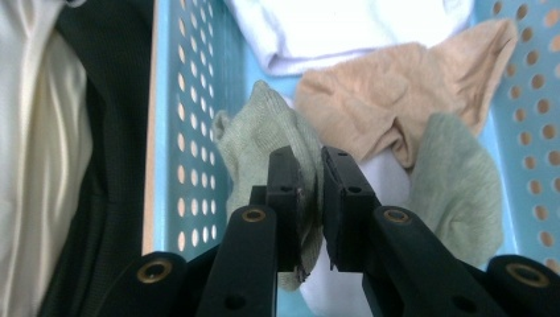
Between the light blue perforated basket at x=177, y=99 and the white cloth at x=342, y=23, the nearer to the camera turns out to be the light blue perforated basket.
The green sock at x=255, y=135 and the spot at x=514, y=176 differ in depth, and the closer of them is the green sock at x=255, y=135.
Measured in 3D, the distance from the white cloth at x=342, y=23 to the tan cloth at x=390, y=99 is 66mm.
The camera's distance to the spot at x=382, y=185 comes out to 176mm.
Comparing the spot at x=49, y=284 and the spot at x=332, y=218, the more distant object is the spot at x=49, y=284.
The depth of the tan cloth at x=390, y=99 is 186mm.
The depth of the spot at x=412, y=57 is 188mm.
